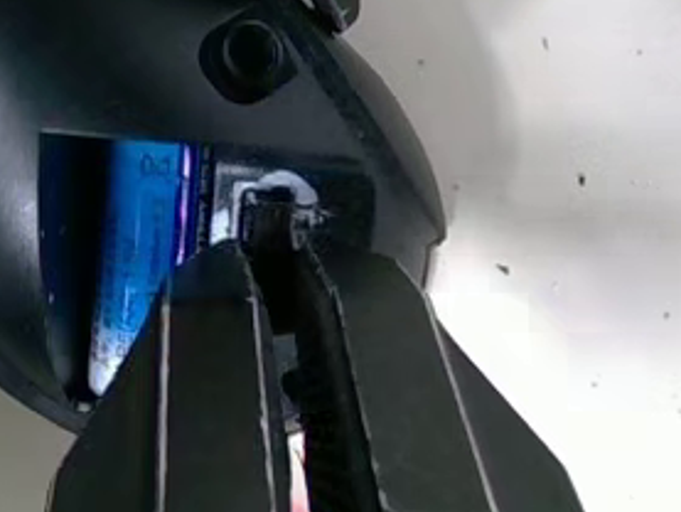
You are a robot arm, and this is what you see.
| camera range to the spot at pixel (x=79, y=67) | 4 inches |
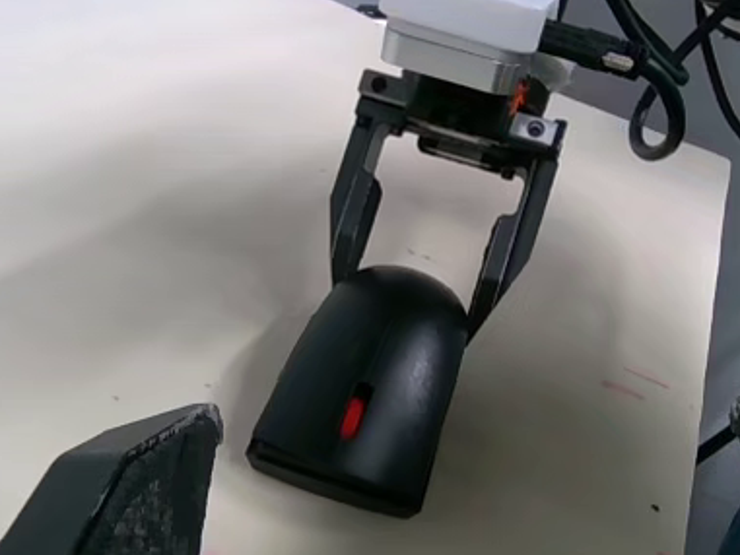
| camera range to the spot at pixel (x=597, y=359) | 13 inches |
